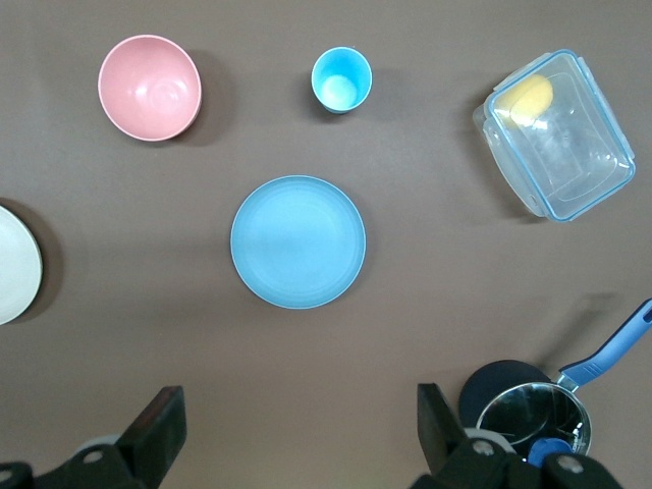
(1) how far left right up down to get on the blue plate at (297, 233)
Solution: Aiming the tool tip at the blue plate without moving forward requires 32 millimetres to the left and 27 millimetres up.
